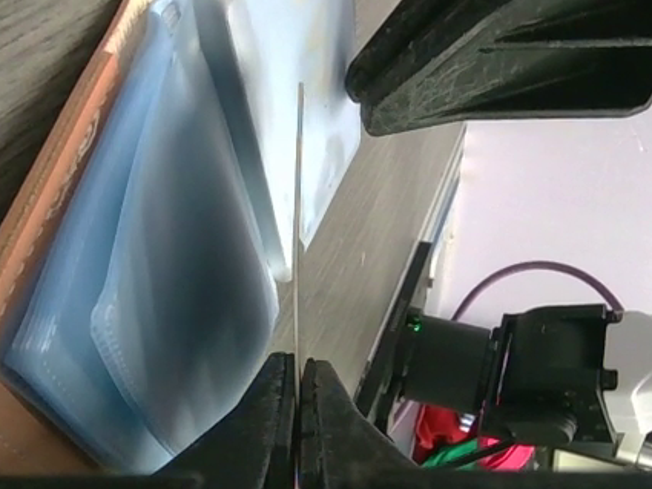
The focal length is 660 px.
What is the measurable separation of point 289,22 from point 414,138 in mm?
276

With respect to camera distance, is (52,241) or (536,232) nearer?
(52,241)

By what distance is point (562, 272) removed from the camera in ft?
2.47

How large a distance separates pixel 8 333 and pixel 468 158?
2.239 feet

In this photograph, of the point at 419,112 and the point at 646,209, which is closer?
the point at 419,112

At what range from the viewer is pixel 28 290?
0.268ft

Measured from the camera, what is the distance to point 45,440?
89 millimetres

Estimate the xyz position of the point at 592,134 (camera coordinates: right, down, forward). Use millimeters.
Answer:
(261, -107, 664)

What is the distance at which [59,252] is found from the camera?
86 mm

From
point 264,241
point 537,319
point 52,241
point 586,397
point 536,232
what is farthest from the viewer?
point 536,232

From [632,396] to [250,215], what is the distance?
318mm

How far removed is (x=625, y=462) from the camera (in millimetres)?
439

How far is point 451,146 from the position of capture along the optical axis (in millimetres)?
616

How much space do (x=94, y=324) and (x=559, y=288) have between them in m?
0.74

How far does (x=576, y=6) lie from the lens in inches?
6.58

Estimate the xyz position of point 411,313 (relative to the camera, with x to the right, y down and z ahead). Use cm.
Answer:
(6.2, 5.0, 47.9)

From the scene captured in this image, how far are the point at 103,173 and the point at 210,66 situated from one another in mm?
39

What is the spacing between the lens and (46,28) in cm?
9.3

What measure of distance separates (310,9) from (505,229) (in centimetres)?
63.9

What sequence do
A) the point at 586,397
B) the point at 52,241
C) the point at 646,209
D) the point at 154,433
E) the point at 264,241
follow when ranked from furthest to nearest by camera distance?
the point at 646,209 → the point at 586,397 → the point at 264,241 → the point at 154,433 → the point at 52,241

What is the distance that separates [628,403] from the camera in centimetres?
38.7

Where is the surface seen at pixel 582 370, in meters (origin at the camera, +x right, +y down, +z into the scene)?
(0.156, 0.077, 0.404)
